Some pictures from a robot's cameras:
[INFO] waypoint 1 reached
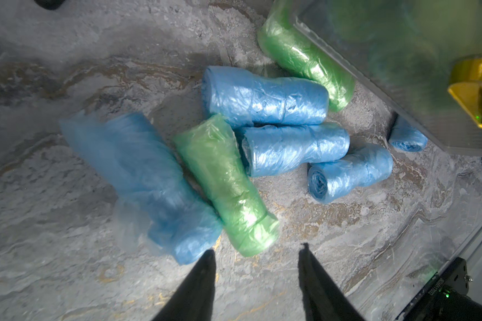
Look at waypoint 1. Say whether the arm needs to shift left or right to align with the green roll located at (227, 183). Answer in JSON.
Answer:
{"answer": "left"}
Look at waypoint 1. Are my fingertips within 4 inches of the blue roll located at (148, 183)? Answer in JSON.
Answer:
{"answer": true}
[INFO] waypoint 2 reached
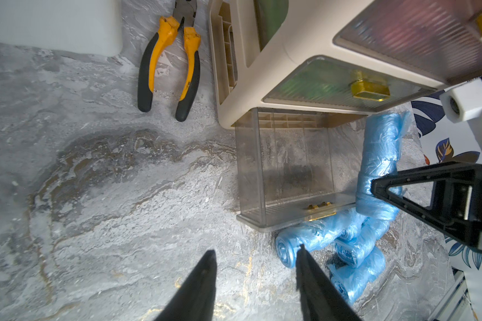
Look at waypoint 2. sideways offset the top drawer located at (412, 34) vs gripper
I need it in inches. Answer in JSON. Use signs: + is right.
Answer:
{"right_in": 3.4}
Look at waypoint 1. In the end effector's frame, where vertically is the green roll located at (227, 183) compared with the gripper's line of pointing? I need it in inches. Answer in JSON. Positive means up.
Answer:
{"up_in": 0.4}
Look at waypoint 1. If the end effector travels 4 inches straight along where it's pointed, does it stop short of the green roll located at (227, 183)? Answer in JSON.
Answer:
{"answer": false}
